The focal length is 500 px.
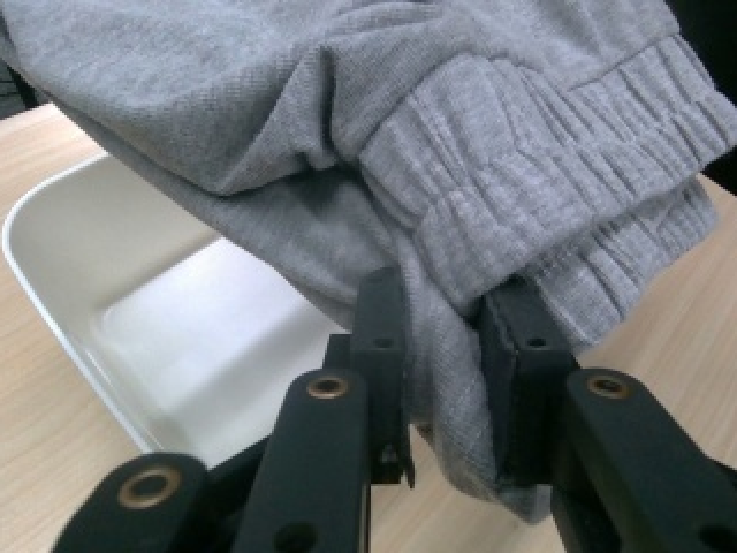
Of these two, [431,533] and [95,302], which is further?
[95,302]

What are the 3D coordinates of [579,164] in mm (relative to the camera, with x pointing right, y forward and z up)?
(43, 99, 23)

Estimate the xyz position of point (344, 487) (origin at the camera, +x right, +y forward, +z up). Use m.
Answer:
(-0.003, 0.054, -0.023)

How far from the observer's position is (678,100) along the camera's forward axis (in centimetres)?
11.6

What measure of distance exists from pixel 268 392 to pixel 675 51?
0.849ft

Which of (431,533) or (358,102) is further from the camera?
(431,533)

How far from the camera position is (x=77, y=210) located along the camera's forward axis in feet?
0.873

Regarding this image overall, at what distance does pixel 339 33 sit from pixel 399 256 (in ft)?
0.150

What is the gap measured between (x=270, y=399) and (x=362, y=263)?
0.679 feet

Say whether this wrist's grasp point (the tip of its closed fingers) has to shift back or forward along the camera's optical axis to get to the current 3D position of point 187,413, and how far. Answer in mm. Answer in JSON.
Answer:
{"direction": "forward", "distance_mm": 176}

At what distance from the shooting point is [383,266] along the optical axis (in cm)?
11.3

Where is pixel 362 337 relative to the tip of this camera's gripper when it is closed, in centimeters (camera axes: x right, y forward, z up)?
(-1.6, -3.2, -0.2)

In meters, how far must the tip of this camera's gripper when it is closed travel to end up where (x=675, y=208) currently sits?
0.067

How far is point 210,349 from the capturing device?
31.1 centimetres

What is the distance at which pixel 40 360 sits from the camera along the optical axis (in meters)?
0.294

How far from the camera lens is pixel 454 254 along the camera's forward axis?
3.70 inches

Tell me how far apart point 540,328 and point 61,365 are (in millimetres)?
299

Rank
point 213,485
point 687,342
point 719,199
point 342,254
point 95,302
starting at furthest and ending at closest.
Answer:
point 719,199 → point 687,342 → point 95,302 → point 342,254 → point 213,485

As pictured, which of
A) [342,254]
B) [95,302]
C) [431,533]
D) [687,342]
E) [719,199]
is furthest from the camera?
[719,199]

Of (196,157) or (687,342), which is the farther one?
(687,342)

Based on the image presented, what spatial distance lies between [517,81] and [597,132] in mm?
21

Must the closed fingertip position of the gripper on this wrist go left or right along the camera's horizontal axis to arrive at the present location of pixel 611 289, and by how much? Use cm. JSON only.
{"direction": "right", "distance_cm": 3.5}

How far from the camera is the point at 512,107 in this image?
0.328 feet

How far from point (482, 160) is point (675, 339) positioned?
0.347 metres

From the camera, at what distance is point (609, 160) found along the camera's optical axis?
10.2cm

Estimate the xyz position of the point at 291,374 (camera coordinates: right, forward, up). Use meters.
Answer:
(-0.047, 0.310, -0.060)

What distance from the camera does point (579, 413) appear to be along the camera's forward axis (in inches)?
2.60
